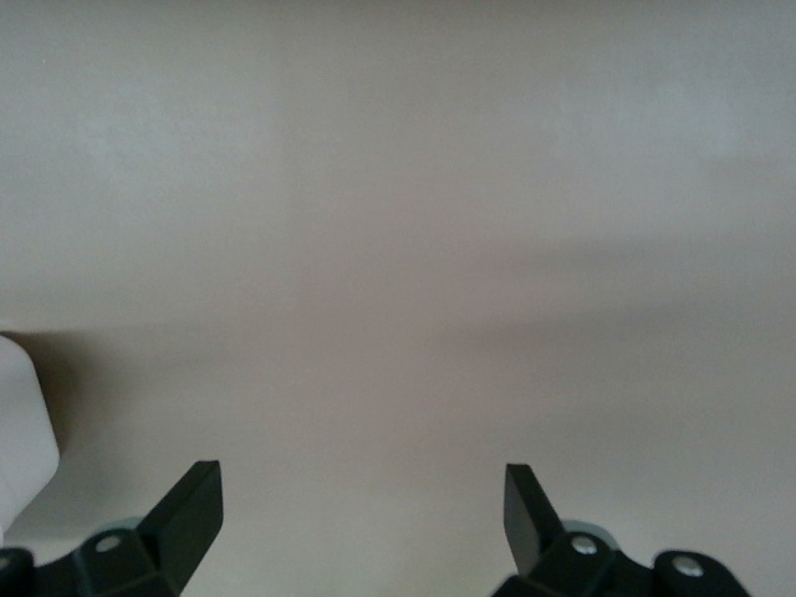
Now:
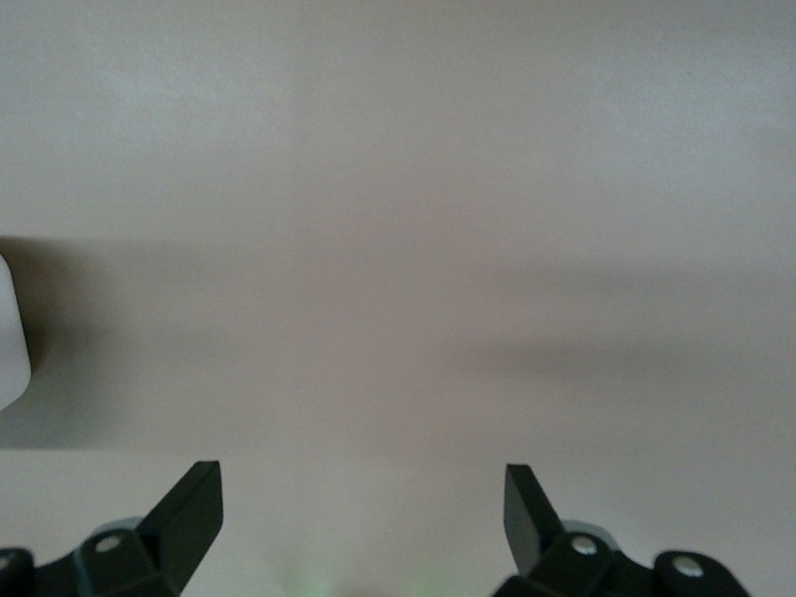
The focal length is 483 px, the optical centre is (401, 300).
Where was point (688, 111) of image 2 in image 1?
[645, 150]
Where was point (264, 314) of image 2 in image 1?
[276, 375]
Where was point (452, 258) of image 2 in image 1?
[446, 304]
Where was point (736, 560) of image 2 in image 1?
[745, 552]
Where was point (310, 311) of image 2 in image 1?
[319, 368]
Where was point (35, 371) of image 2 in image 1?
[62, 454]
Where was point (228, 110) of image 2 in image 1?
[225, 193]
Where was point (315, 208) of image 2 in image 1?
[314, 273]
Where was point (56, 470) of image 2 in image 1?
hidden
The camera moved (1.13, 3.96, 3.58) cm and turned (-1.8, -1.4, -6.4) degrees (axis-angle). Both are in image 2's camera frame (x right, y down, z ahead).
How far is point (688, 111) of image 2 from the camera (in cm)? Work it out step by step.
Match in image 1: (645, 150)
Lens distortion: small
Without the rotation = (645, 150) rotated by (1.8, 1.4, 6.4) degrees = (679, 161)
Shift in y = 161 − 111 = 50 px
Pixels from centre = 161 − 300 = -139 px
Depth = (focal length × move down − pixels from centre × move ahead) / shift = (483 × 3.96 − (-139) × 3.58) / 50 = (1912.68 − (-497.62)) / 50 = 2410.3 / 50 = 48.2 cm
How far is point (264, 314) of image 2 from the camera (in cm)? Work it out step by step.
Match in image 1: (276, 375)
Lens distortion: small
Without the rotation = (276, 375) rotated by (1.8, 1.4, 6.4) degrees = (282, 346)
Shift in y = 346 − 314 = 32 px
Pixels from centre = 346 − 300 = 46 px
Depth = (focal length × move down − pixels from centre × move ahead) / shift = (483 × 3.96 − 46 × 3.58) / 32 = (1912.68 − 164.68) / 32 = 1748 / 32 = 54.6 cm
